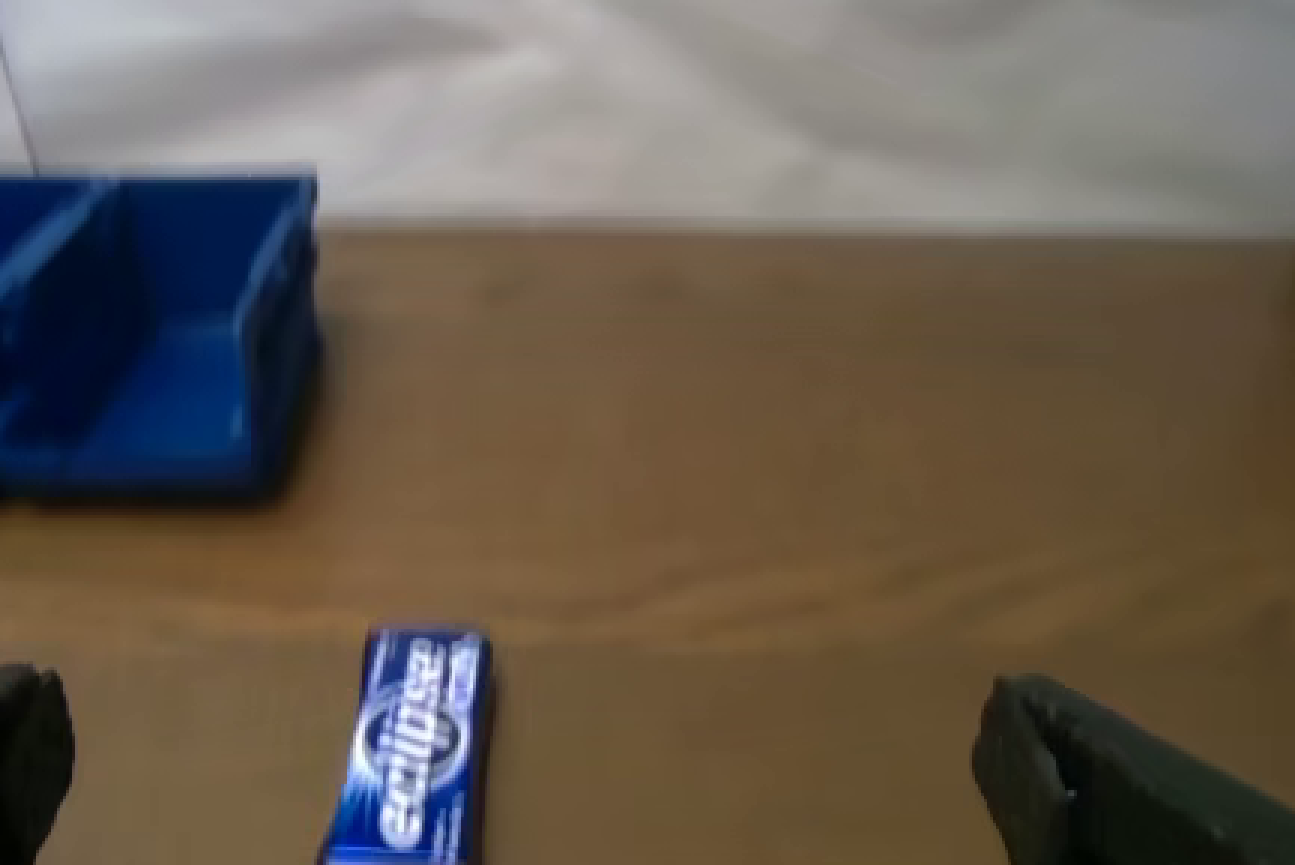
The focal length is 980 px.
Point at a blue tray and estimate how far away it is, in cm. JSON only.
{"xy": [142, 324], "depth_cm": 46.8}
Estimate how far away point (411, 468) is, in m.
0.40
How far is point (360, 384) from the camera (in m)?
0.45
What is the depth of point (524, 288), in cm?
53.7
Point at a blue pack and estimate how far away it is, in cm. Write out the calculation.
Location: (402, 839)
Edge pixels: (347, 762), (482, 773)
Apparent span = sqrt((482 - 347)^2 + (773 - 762)^2) = 135 px
Actual span ≈ 3.4 cm
Depth = focal length * actual span / apparent span = 980 * 3.4 / 135 = 24.7 cm
